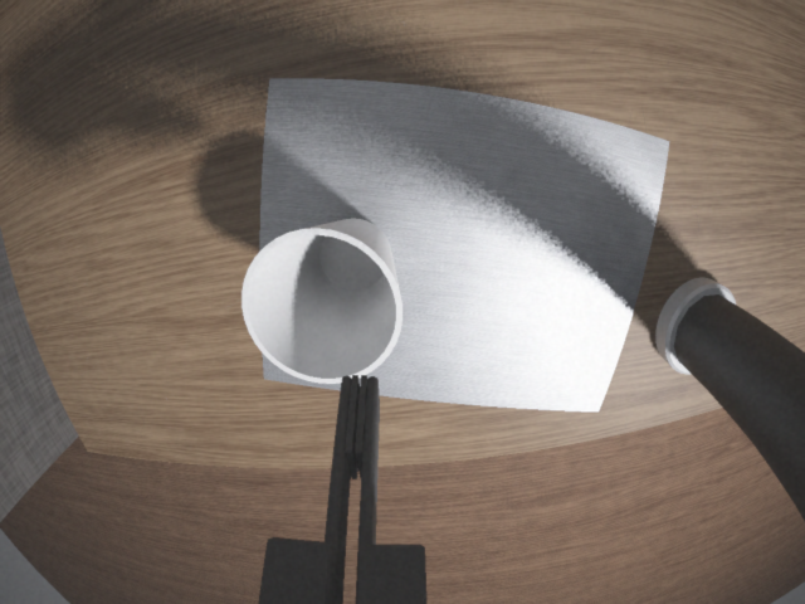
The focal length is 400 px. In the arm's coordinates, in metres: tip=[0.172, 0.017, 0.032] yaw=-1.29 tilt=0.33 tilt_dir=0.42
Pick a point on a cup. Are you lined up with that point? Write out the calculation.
Cup: pixel (325, 301)
Spot straight below the gripper: (390, 271)
Offset right in the picture ~ -0.048 m
Offset up in the picture ~ -0.029 m
Picture right, in the arm's axes = (cos(yaw), sin(yaw)) = (cos(-1.29), sin(-1.29)) = (0.277, -0.961)
Picture up, in the arm's axes = (-sin(yaw), cos(yaw)) = (0.961, 0.277)
Move = offset right * picture right + offset up * picture up = -0.048 * (0.277, -0.961) + (-0.029) * (0.961, 0.277) = (-0.041, 0.038) m
Goal = tip + move = (0.172, 0.017) + (-0.041, 0.038) = (0.131, 0.055) m
Distance to move = sqrt((-0.041)**2 + 0.038**2) = 0.056 m
Lined up (within 0.02 m)? 0.056 >= 0.02, so no
